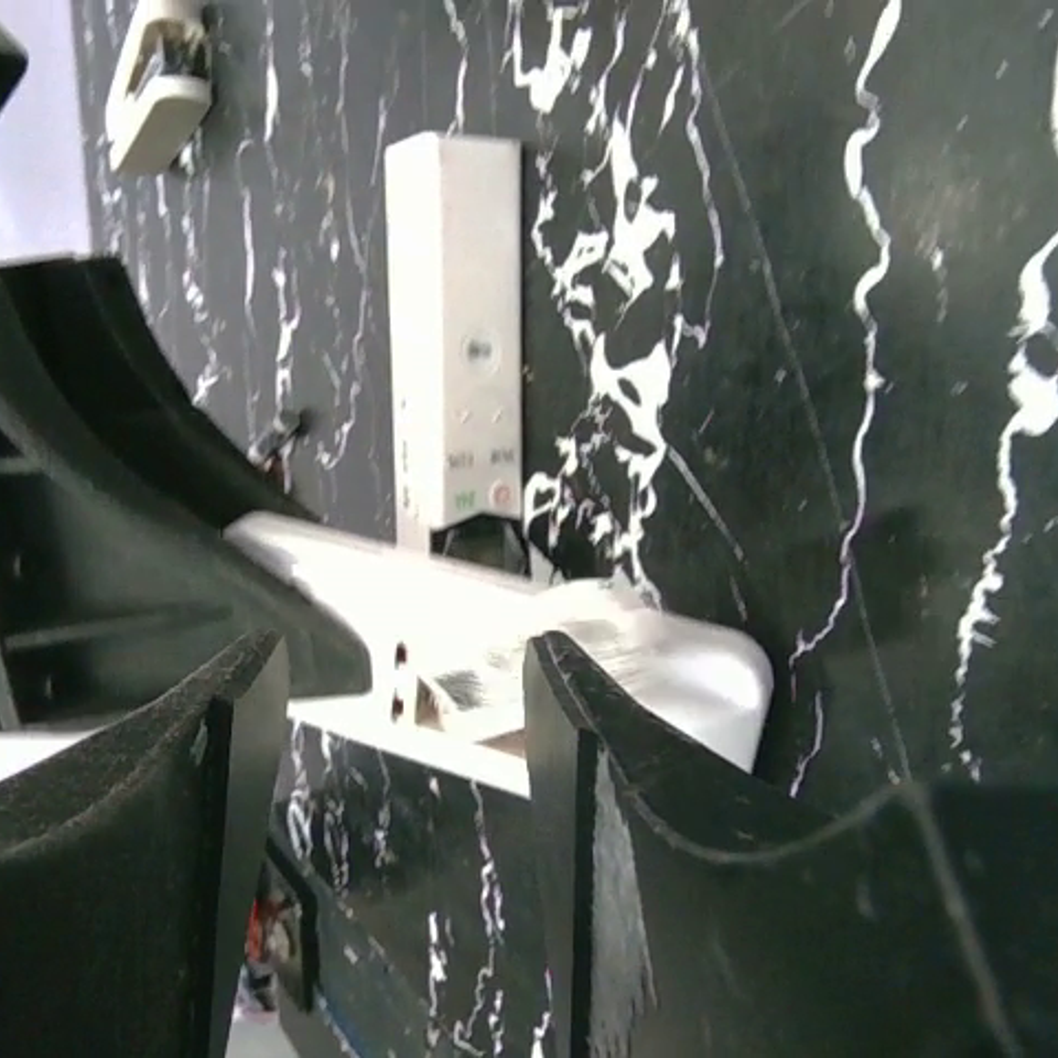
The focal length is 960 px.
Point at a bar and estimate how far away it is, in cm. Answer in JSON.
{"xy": [455, 331], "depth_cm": 24.7}
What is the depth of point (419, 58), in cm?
28.7
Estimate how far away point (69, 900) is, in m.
0.064
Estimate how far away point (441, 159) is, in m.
0.237
